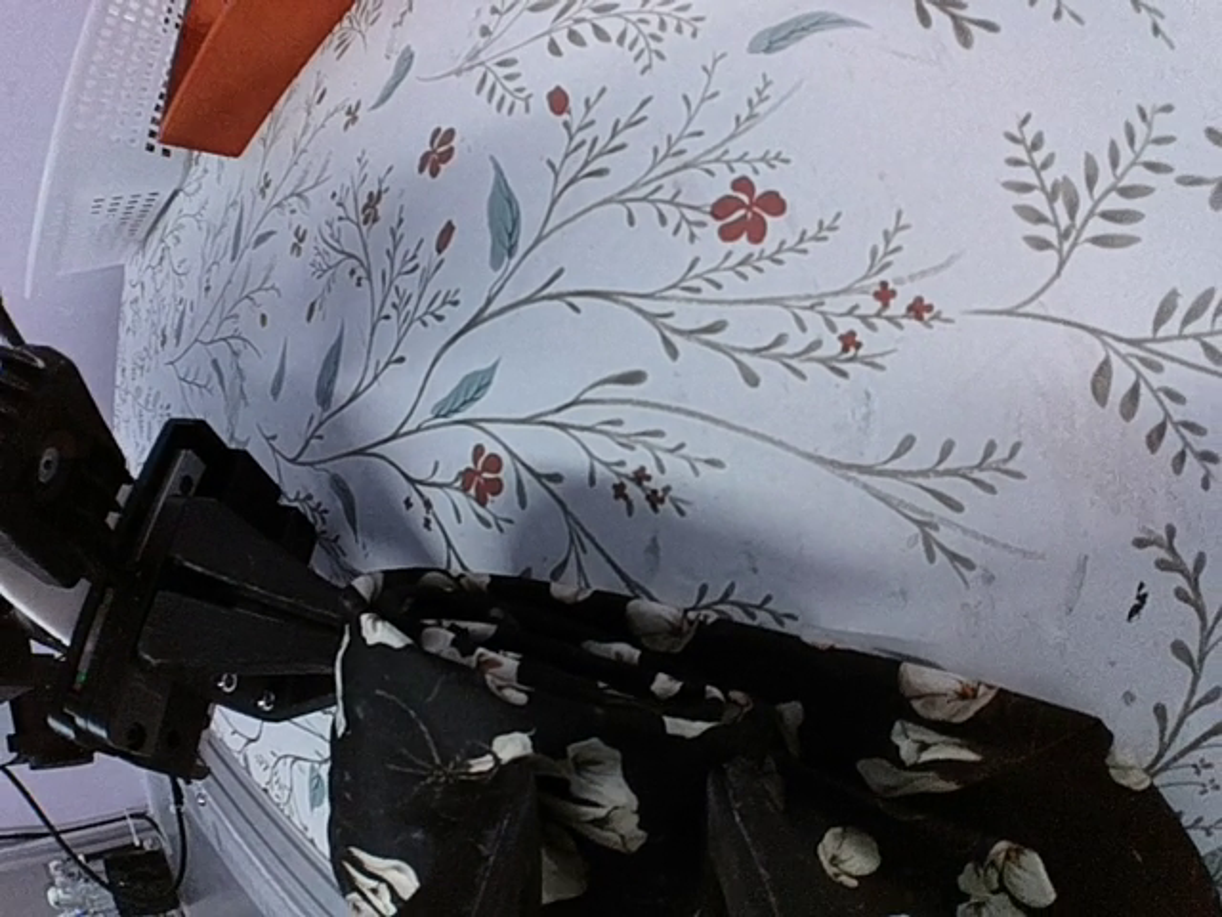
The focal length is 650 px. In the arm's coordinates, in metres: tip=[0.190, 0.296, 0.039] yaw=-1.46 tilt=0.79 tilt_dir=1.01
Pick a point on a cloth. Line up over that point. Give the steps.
Cloth: pixel (554, 749)
Where the gripper would land: (623, 787)
Gap right in the image ≈ -0.003 m
Gap up in the image ≈ 0.010 m
Image right, in the arm's axes = (cos(yaw), sin(yaw)) = (cos(-1.46), sin(-1.46)) = (0.111, -0.994)
Image up, in the arm's axes = (-sin(yaw), cos(yaw)) = (0.994, 0.111)
Move = gap right × image right + gap up × image up = -0.003 × (0.111, -0.994) + 0.010 × (0.994, 0.111) = (0.010, 0.004) m
Target = tip + move = (0.190, 0.296) + (0.010, 0.004) = (0.200, 0.300) m
Length of the move = √(0.010² + 0.004²) = 0.011 m
Lined up to begin with (within 0.02 m)? 0.011 < 0.02, so yes
